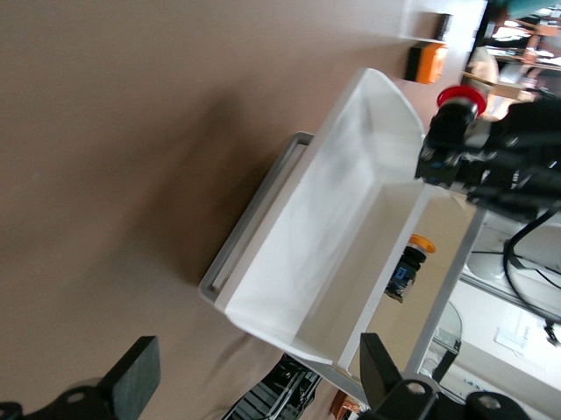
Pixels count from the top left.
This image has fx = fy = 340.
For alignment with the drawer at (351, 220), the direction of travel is right.
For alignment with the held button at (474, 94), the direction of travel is right.
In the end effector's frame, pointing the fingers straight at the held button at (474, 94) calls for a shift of 19.4 centimeters right and 16.2 centimeters up.
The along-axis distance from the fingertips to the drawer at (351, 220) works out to 27.3 centimeters.
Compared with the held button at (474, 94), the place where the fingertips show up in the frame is lower.
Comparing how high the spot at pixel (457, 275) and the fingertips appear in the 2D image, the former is higher.
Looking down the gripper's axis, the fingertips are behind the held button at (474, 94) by 17.5 centimeters.
